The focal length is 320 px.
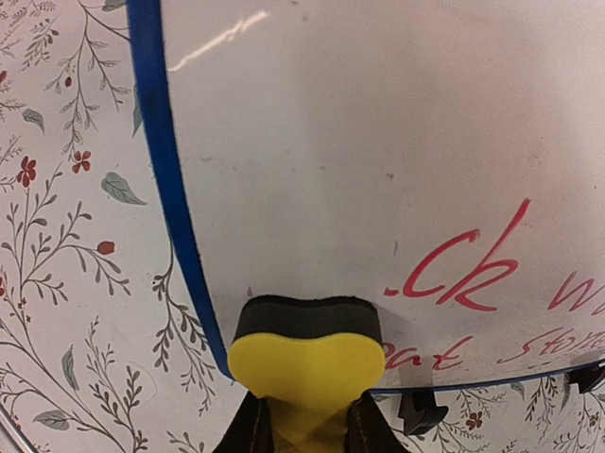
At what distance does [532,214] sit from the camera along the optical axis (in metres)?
0.060

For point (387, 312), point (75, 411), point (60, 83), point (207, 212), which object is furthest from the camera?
point (60, 83)

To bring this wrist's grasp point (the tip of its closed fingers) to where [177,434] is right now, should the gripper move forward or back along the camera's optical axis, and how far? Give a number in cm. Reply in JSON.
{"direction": "forward", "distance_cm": 5.0}

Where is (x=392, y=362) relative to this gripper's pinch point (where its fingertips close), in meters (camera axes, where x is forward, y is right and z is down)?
(0.018, 0.032, 0.000)

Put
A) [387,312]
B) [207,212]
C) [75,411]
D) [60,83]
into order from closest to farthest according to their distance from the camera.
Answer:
[207,212] → [387,312] → [75,411] → [60,83]

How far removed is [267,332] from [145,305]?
0.111 meters

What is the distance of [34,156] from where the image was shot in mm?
151

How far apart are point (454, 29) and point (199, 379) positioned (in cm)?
17.4

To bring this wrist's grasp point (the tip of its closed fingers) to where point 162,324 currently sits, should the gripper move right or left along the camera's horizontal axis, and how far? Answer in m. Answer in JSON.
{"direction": "left", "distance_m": 0.075}

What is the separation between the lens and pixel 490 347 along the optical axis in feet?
0.352

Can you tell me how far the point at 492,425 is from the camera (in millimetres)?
162

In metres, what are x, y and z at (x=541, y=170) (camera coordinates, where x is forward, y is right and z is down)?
(0.052, 0.047, -0.011)

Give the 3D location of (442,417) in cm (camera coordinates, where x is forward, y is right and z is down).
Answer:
(12.6, 6.6, 9.2)

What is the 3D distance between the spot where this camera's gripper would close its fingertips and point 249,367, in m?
0.031

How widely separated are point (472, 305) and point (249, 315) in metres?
0.064

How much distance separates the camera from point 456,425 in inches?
6.29

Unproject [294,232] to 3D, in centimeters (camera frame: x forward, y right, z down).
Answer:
(6.6, -0.2, 0.1)

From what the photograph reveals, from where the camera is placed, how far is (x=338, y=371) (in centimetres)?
7.2

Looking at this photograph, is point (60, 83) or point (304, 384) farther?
point (60, 83)

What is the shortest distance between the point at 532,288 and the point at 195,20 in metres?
0.106

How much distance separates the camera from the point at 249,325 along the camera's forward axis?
0.074 meters

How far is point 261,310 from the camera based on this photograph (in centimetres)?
7.8

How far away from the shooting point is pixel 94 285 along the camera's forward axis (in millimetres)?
148

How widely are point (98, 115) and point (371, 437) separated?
0.204m

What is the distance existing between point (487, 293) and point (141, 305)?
0.155 m

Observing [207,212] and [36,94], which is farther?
[36,94]

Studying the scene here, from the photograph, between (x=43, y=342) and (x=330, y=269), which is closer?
(x=330, y=269)
